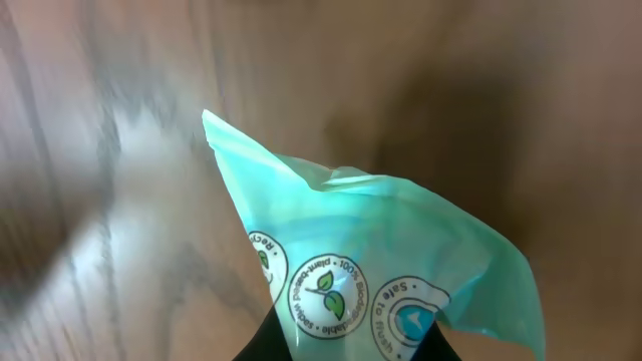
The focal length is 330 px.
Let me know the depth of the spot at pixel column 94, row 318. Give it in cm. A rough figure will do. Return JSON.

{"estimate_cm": 16}

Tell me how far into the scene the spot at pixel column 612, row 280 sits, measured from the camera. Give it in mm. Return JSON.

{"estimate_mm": 192}

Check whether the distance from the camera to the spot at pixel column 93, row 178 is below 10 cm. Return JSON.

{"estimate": false}

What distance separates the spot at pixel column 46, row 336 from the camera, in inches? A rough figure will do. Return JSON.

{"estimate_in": 6}

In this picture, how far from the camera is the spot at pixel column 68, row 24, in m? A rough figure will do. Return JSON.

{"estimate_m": 0.13}

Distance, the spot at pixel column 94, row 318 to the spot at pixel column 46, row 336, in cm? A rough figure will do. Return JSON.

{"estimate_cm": 2}

